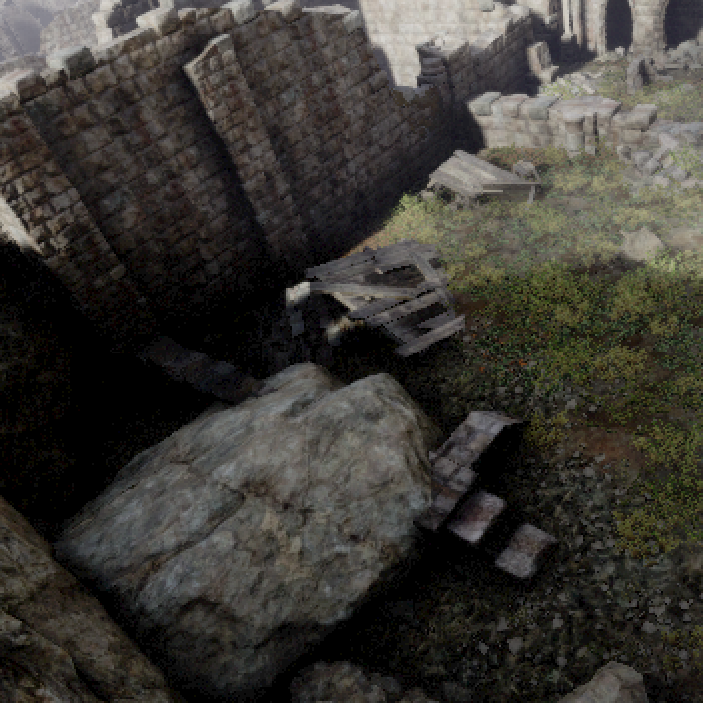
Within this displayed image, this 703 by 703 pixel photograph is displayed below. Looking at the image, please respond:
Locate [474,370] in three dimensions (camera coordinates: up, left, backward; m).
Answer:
(-0.41, -2.76, -13.75)

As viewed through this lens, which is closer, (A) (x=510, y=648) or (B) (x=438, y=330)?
(A) (x=510, y=648)

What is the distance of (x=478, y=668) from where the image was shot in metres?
8.86

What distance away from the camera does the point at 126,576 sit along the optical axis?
10.7 m

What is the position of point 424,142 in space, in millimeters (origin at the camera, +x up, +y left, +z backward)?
(7409, -2705, -22384)

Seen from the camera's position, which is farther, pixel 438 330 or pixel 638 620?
pixel 438 330

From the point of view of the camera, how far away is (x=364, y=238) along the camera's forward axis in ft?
66.8

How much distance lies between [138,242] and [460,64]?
1296 centimetres

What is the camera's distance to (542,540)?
9737 mm

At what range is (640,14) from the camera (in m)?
25.5

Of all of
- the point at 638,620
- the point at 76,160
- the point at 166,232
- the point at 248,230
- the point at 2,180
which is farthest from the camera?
the point at 248,230

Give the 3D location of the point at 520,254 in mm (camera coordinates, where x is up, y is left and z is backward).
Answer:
(2610, -4603, -16657)

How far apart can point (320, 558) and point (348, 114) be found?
14147 mm

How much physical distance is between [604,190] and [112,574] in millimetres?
15436

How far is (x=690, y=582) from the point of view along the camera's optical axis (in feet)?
28.3

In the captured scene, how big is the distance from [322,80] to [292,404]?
10770 mm

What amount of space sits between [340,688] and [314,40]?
16.2 m

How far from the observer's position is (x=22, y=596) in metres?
9.08

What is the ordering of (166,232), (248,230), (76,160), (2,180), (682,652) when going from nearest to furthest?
(682,652) < (2,180) < (76,160) < (166,232) < (248,230)

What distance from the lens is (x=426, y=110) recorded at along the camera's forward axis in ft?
72.1

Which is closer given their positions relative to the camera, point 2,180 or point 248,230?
point 2,180

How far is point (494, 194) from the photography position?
19685mm

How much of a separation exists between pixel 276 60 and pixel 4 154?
23.9 ft
